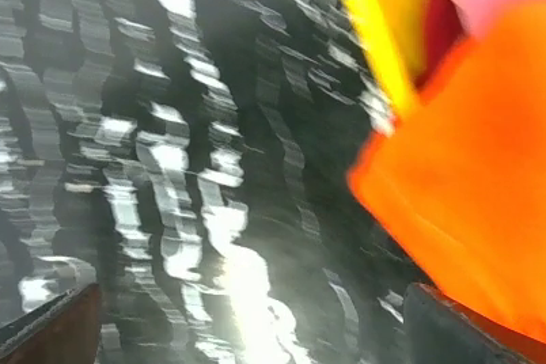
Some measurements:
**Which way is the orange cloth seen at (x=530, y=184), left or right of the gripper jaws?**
Right

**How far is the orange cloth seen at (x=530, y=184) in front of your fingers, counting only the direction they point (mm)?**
77 mm

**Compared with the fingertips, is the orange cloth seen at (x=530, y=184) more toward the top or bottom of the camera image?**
Top

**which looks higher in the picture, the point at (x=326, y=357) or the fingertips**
The fingertips

